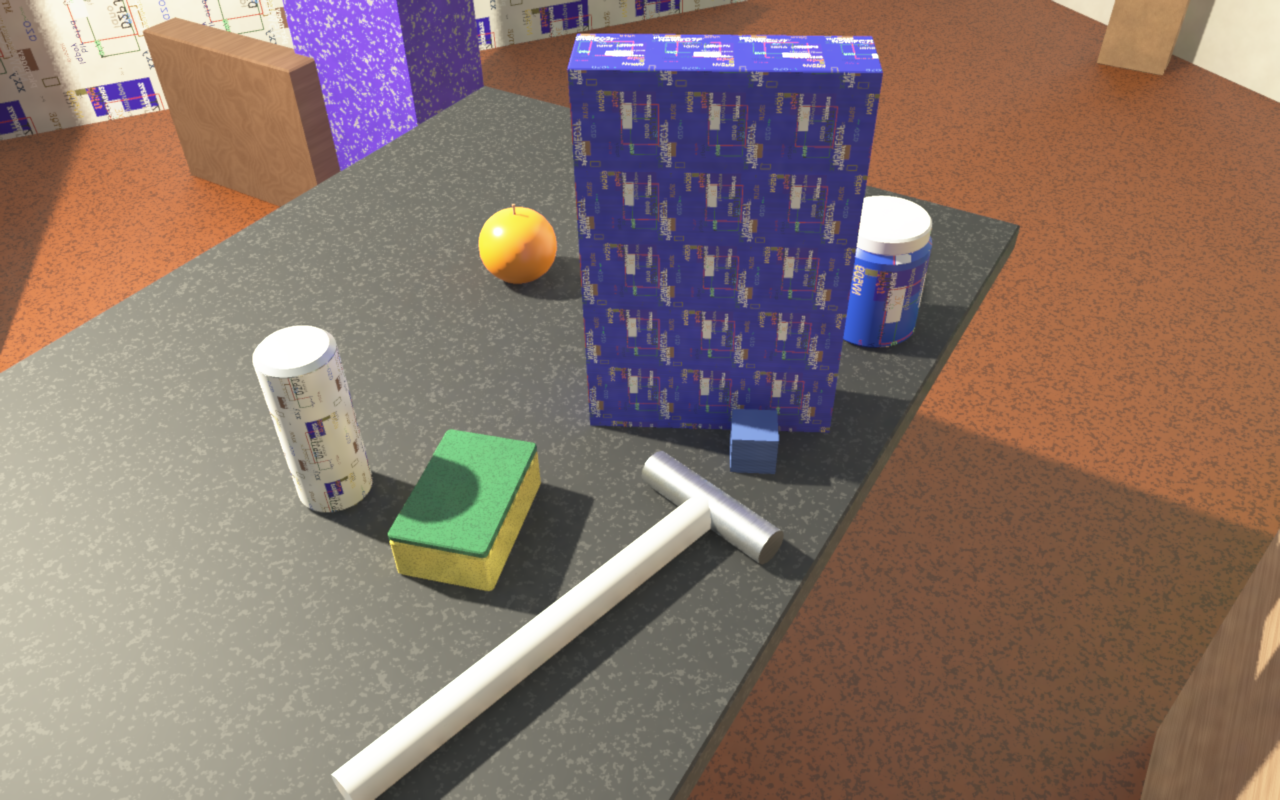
how about the can @ (314,417), is it farther than 200 cm from the camera
a: No b: Yes
Answer:
a
Of the spot at (254,387) and the sponge @ (466,510), which has the smaller depth?
a: the spot at (254,387) b: the sponge @ (466,510)
Answer:
b
please estimate depth for the cube @ (754,441)
a: 73 cm b: 50 cm
Answer:
a
Distance between the sponge @ (466,510) and the spot at (1007,368) please
a: 147 cm b: 271 cm
Answer:
a
Which of the spot at (1154,486) and the box @ (718,221) is at the greater distance from the camera?
a: the box @ (718,221) b: the spot at (1154,486)
Answer:
b
checking depth order, the spot at (628,187) or the spot at (754,390) nearer the camera?
a: the spot at (754,390) b: the spot at (628,187)
Answer:
b
Depth of the spot at (230,413) from the viewer?
a: 56 cm b: 169 cm c: 117 cm d: 81 cm
Answer:
d
